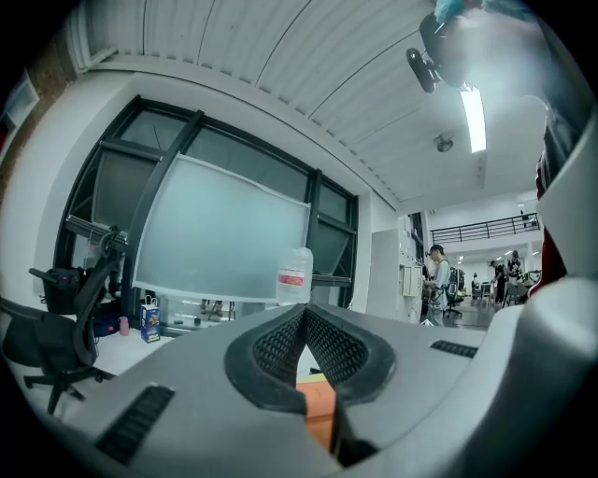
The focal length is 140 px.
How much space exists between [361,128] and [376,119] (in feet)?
0.72

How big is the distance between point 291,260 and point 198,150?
5.026 ft

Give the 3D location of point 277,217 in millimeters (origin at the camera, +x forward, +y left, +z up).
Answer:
(1589, 270, 216)

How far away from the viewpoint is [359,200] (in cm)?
240.8

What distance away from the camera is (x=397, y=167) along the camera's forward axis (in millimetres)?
1904

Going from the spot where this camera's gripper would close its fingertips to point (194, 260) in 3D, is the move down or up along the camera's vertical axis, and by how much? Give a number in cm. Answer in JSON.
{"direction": "down", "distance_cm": 15.9}

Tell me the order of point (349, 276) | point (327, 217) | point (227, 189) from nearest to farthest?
1. point (227, 189)
2. point (327, 217)
3. point (349, 276)

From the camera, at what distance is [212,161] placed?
50.38 inches

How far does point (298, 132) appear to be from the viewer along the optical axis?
142.3 centimetres

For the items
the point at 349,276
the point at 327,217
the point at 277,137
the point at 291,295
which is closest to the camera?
the point at 291,295

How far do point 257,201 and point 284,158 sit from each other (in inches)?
29.33

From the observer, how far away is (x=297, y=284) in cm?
93.6

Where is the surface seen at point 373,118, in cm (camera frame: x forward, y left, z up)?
(124.8, -84.4, 138.6)

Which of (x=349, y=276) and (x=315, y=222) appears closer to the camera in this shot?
(x=315, y=222)

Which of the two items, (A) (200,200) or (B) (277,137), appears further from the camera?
(B) (277,137)

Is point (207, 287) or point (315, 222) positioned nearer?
point (207, 287)

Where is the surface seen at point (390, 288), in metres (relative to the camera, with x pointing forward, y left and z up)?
(1.603, -1.161, -0.668)

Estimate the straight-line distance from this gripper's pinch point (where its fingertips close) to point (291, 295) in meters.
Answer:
0.89

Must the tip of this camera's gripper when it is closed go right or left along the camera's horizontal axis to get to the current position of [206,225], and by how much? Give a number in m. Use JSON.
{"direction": "left", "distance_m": 0.864}

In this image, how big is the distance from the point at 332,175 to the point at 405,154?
1170mm

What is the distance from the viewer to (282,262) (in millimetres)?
1000

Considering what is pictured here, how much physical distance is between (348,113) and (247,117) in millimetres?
1138

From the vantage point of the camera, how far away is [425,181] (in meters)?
1.99

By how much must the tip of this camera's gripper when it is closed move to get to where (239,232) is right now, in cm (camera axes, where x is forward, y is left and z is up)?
(121.7, 60.9, 9.2)

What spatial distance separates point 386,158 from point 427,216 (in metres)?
6.61

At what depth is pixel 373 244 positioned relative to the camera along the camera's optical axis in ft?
6.53

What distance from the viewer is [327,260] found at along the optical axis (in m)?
2.17
